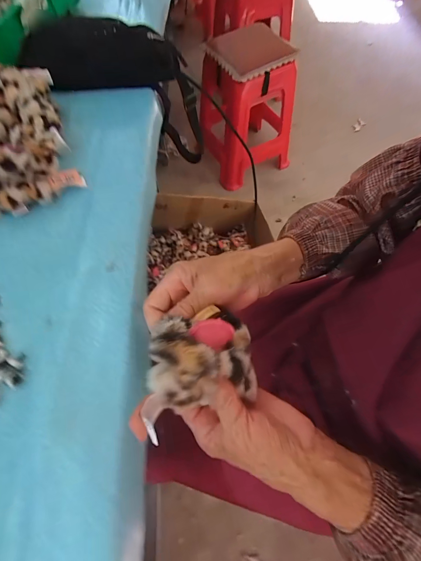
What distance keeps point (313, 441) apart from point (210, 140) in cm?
145.7

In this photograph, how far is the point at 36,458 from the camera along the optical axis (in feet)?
0.801

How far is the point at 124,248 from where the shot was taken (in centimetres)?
34.3

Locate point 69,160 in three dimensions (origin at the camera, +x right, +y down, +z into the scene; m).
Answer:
(-0.208, -0.177, 0.407)

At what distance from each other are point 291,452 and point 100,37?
667 millimetres

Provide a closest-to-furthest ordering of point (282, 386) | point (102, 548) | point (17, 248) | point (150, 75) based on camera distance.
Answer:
point (102, 548)
point (17, 248)
point (282, 386)
point (150, 75)

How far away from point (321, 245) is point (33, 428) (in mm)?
338

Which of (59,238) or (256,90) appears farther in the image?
(256,90)

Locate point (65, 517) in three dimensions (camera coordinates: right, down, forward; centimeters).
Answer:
(-11.9, 19.5, 22.7)

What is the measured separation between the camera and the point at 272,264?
273mm

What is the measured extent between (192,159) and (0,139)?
0.361 metres

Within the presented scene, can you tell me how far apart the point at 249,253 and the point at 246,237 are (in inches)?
33.73

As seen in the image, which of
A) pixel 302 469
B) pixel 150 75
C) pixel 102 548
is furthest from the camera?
pixel 150 75

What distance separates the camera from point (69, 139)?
0.427 metres

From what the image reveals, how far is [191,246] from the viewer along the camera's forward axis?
41.24 inches

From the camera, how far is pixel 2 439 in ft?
0.829

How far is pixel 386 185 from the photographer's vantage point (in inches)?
10.69

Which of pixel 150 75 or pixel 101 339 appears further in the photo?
pixel 150 75

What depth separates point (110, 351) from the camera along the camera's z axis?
289 mm

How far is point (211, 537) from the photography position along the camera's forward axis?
31.46 inches

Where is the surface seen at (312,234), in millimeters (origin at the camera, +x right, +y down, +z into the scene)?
(112, -51, 303)

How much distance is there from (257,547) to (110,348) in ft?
2.912
